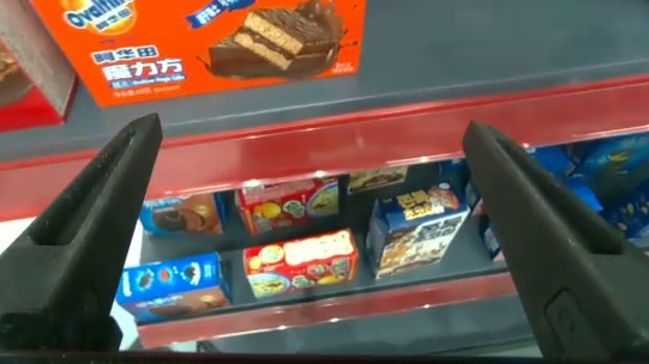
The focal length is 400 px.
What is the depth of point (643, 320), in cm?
6.7
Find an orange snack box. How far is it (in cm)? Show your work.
Position in the image: (289, 266)
Edges: (247, 274), (358, 253)
Size in pixels = sqrt((358 - 247)^2 + (274 - 253)^2) = 113 px
Actual size: about 14.4 cm
Depth = focal length * actual size / size in pixels = 400 * 14.4 / 113 = 51.0 cm
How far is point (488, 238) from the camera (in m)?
0.57
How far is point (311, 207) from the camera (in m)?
0.58
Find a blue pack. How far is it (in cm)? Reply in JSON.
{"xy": [173, 287], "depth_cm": 49.6}
